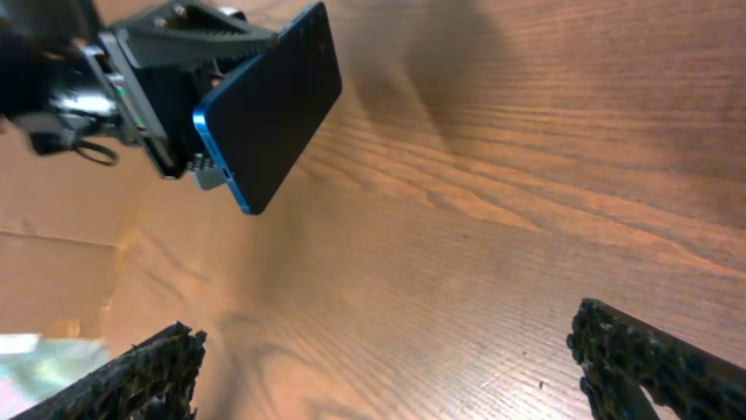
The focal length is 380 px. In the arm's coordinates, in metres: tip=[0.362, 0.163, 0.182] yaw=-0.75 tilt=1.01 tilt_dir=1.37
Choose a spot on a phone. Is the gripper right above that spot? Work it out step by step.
Phone: pixel (258, 117)
Going straight down, the gripper lands at: (569, 354)
Offset right in the picture ~ -0.100 m
Offset up in the picture ~ 0.125 m
Picture right, in the arm's axes = (cos(yaw), sin(yaw)) = (cos(-0.75), sin(-0.75)) = (0.732, -0.682)
Picture up, in the arm's axes = (-sin(yaw), cos(yaw)) = (0.682, 0.732)
Move = offset right * picture right + offset up * picture up = -0.100 * (0.732, -0.682) + 0.125 * (0.682, 0.732) = (0.012, 0.160) m
Goal = tip + move = (0.362, 0.163) + (0.012, 0.160) = (0.374, 0.323) m
Length of the move = sqrt(0.012**2 + 0.160**2) = 0.160 m
Lined up (within 0.02 m)? 0.160 >= 0.02, so no
